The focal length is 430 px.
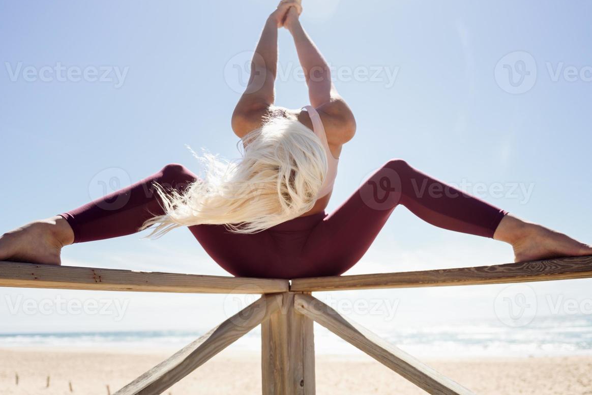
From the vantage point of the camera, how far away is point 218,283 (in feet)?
5.83

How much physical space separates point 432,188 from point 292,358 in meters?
0.99

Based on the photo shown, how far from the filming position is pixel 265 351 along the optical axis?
6.72 feet

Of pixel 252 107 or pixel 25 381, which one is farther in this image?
pixel 25 381

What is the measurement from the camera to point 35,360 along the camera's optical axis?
20.9m

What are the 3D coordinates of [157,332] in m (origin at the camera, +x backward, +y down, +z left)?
(-39.48, 12.51, 12.86)

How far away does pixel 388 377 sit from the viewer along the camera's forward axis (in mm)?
14053

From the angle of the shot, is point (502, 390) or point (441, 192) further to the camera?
point (502, 390)

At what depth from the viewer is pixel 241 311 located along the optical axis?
72.4 inches

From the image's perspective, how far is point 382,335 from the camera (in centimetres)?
3058

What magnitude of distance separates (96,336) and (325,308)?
43.0 m

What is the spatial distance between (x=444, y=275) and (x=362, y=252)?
462 millimetres

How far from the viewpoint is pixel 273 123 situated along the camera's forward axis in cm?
182

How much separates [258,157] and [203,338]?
76 cm

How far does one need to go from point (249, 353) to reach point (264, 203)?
1046 inches

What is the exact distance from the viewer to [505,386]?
1249cm

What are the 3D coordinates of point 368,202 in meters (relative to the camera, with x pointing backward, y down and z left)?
(-1.88, 0.02, -0.31)

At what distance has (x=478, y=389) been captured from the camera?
40.4 feet

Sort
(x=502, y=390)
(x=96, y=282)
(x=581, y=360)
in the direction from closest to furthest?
(x=96, y=282) < (x=502, y=390) < (x=581, y=360)

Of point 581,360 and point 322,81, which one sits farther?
point 581,360

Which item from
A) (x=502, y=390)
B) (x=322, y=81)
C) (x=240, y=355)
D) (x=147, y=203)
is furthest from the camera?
(x=240, y=355)

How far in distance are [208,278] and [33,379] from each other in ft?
55.8

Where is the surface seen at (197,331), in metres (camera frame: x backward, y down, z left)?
(-39.10, 12.30, 9.05)
